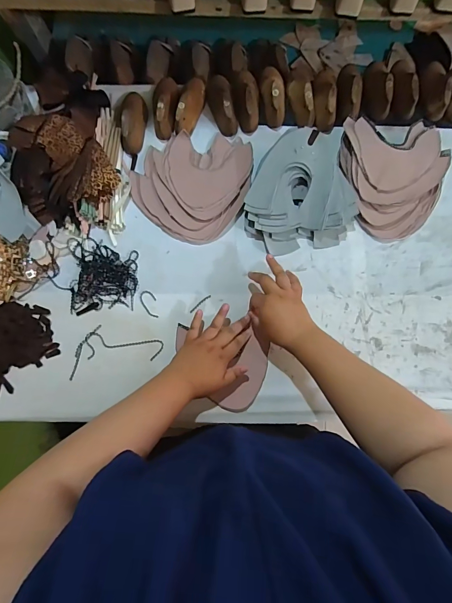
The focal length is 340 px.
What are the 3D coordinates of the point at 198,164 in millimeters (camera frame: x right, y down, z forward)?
(-55, -277, 681)

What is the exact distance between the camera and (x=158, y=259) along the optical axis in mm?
648

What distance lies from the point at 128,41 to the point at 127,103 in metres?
0.367

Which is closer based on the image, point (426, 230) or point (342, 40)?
point (426, 230)

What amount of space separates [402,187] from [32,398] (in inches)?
30.51

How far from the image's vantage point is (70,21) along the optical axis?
93.6cm

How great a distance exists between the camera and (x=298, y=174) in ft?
2.059

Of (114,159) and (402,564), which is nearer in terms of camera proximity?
(402,564)

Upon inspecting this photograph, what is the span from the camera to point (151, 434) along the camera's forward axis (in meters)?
0.439

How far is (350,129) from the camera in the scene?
64.4cm

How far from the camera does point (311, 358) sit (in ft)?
1.592

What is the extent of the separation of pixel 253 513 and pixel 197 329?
1.156 feet

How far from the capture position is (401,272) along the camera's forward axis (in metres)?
0.642

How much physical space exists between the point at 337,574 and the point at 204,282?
492mm

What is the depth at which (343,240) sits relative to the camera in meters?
0.650

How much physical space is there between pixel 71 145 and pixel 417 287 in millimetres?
695

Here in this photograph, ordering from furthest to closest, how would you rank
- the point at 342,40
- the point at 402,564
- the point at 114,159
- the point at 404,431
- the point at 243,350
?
the point at 342,40, the point at 114,159, the point at 243,350, the point at 404,431, the point at 402,564

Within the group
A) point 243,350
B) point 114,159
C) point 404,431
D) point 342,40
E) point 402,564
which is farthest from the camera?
point 342,40

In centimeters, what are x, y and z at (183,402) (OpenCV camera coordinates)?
(-6.3, 14.9, 49.7)

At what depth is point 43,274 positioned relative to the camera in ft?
2.084

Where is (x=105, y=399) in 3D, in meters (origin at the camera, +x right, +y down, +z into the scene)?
(-0.215, 0.173, 0.596)

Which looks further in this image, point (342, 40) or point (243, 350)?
point (342, 40)

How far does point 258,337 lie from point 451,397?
0.343m
